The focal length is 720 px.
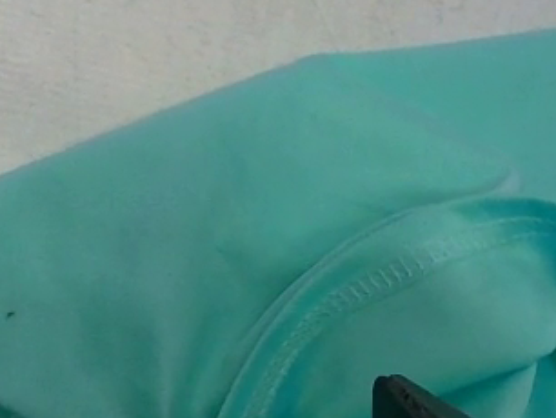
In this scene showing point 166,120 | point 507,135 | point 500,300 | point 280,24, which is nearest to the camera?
point 500,300

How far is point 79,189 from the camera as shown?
196mm

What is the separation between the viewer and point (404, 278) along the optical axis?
0.190 meters

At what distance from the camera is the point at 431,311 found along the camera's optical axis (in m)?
0.189

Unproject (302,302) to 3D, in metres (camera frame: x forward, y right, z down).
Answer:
(0.194, 0.007, 0.026)

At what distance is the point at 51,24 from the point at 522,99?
17.8cm

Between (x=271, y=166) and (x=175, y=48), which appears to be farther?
(x=175, y=48)

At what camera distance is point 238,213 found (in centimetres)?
20.9

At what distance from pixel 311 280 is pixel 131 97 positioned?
0.086m

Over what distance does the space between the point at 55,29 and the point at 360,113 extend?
9.9cm

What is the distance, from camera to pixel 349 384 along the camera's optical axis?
198 millimetres

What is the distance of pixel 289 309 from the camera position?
7.65 inches

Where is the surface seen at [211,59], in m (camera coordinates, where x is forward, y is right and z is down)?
(0.245, -0.023, -0.049)

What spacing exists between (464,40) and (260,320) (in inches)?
5.97

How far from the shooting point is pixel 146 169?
204 millimetres

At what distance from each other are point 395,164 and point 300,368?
0.074 metres

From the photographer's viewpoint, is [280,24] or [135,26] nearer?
[135,26]

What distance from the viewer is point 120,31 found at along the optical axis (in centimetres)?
23.4

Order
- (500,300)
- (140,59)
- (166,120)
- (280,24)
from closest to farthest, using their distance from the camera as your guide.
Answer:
(500,300)
(166,120)
(140,59)
(280,24)

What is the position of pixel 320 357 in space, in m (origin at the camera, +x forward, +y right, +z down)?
(0.198, 0.012, 0.041)

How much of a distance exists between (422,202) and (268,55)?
7.4 cm

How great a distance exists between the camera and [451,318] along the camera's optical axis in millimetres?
188

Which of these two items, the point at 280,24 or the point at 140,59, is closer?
the point at 140,59
